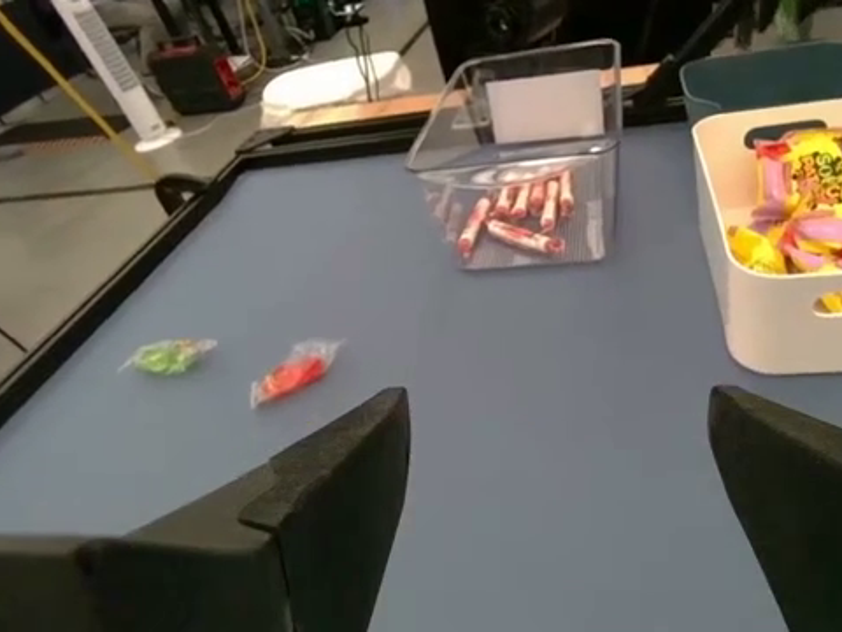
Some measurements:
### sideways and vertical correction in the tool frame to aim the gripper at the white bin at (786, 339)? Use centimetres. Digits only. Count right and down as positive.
(14.3, 6.0)

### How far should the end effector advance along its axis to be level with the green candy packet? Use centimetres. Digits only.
31.5

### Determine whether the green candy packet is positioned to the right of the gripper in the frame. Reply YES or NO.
NO.

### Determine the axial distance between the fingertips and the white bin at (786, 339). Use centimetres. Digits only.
19.2

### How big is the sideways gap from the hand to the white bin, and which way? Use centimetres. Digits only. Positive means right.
14.3

